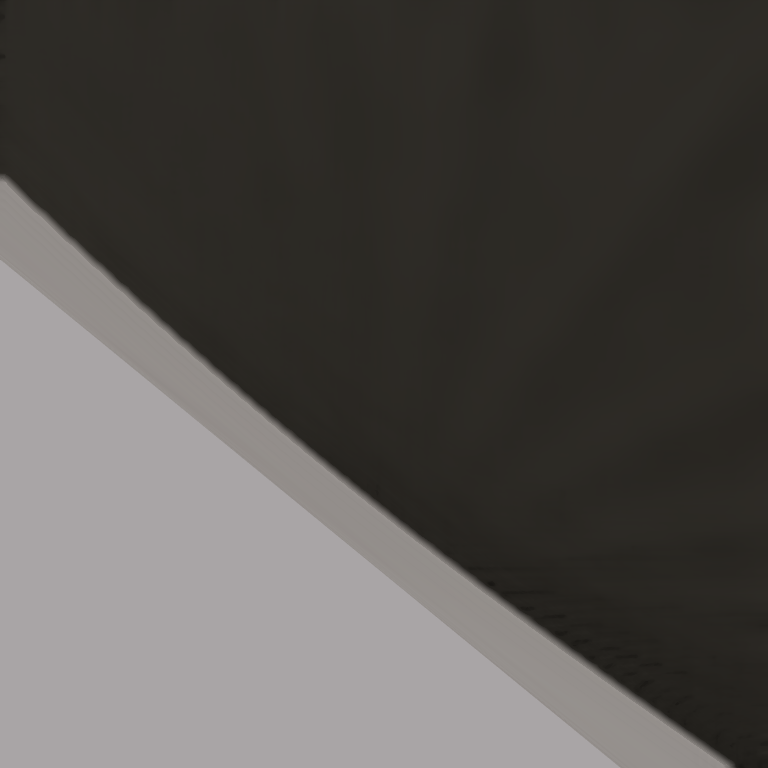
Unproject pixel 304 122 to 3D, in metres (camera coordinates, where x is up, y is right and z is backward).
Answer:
(0.113, -0.034, -0.186)

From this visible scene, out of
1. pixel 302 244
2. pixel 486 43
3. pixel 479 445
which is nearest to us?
pixel 486 43

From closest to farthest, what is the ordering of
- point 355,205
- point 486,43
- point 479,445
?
point 486,43 → point 355,205 → point 479,445

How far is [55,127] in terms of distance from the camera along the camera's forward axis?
1.326 ft

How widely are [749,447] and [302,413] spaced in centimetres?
65.9

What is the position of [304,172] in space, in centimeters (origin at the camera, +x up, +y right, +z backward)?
(10.5, -3.9, -21.3)

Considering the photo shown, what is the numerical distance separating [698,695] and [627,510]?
1.484 ft

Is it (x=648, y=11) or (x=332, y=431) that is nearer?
(x=648, y=11)

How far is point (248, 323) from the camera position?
513mm

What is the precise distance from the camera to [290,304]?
371mm

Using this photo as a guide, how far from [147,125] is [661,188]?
1.002 feet

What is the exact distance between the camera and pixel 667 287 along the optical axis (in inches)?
5.45

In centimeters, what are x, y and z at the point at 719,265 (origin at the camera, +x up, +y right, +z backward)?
(3.4, 9.6, -12.3)

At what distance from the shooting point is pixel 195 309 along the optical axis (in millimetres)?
649

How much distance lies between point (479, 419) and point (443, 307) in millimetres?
110

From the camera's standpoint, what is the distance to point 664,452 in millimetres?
204

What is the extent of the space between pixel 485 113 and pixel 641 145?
0.151 feet

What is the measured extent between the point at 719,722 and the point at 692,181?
0.761 metres

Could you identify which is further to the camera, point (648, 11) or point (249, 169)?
point (249, 169)

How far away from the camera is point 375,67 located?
14.4 centimetres

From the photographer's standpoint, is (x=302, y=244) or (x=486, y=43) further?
(x=302, y=244)

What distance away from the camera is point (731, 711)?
0.485 metres

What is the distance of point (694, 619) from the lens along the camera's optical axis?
343 mm
